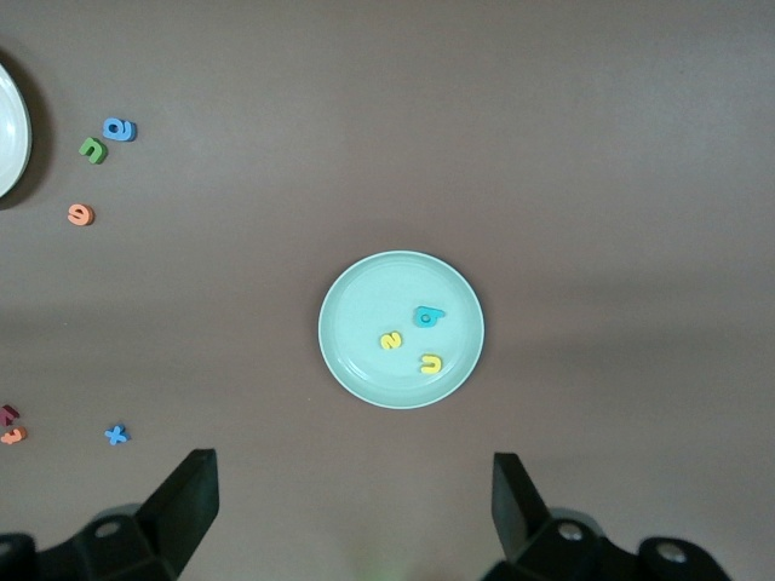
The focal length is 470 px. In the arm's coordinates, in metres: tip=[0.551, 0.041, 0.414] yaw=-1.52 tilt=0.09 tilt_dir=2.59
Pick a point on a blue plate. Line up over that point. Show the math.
Blue plate: pixel (407, 293)
Spot straight below the gripper: (396, 276)
Gap right in the picture ~ 0.014 m
Gap up in the picture ~ -0.021 m
Picture right, in the arm's axes = (cos(yaw), sin(yaw)) = (cos(-1.52), sin(-1.52)) = (0.051, -0.999)
Picture up, in the arm's axes = (-sin(yaw), cos(yaw)) = (0.999, 0.051)
Move = gap right * picture right + gap up * picture up = 0.014 * (0.051, -0.999) + (-0.021) * (0.999, 0.051) = (-0.020, -0.015) m
Target = tip + move = (0.551, 0.041) + (-0.020, -0.015) = (0.531, 0.026) m
Distance to move = sqrt((-0.020)**2 + (-0.015)**2) = 0.025 m
Lined up already (within 0.02 m)? 0.025 >= 0.02, so no
